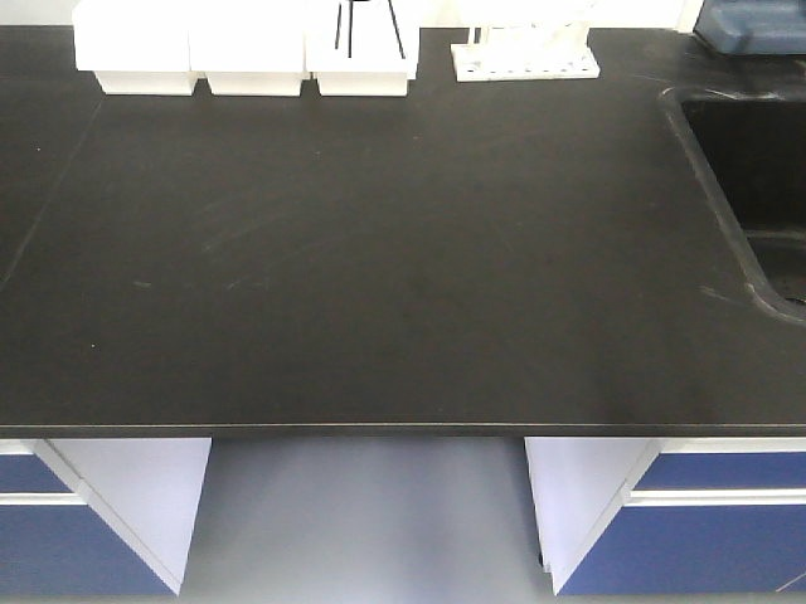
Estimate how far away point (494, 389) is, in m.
0.599
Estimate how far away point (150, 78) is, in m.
0.895
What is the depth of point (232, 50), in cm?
100.9
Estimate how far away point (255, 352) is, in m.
0.624
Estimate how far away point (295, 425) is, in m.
0.579
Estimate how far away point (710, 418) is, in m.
0.585
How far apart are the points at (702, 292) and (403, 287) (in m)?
0.328
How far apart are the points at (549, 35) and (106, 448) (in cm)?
86.4
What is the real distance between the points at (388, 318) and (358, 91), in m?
0.423
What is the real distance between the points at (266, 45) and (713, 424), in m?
0.819
